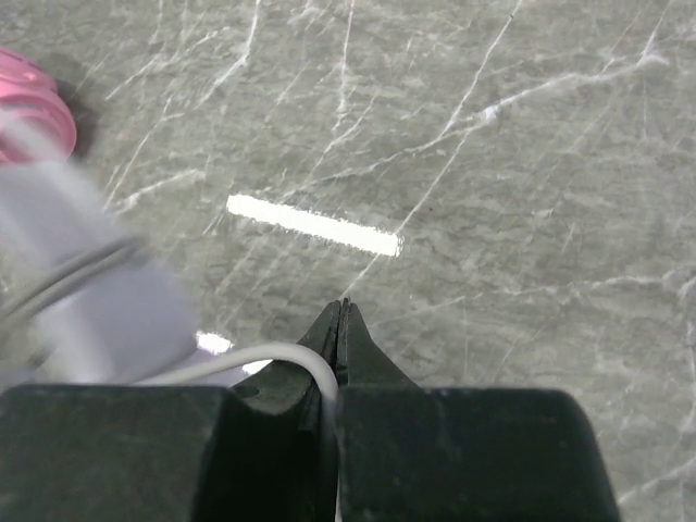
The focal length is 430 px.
- the pink ear cup seen at (33,109) distance from viewpoint: 0.43 m.
- straight-line distance the surface at (622,98) to the pink ear cup seen at (33,109): 0.56 m.
- closest between the surface at (220,134) and the surface at (245,496): The surface at (245,496).
- the surface at (579,49) or the surface at (191,502) farther away: The surface at (579,49).
- range to the surface at (184,186): 0.46 m.
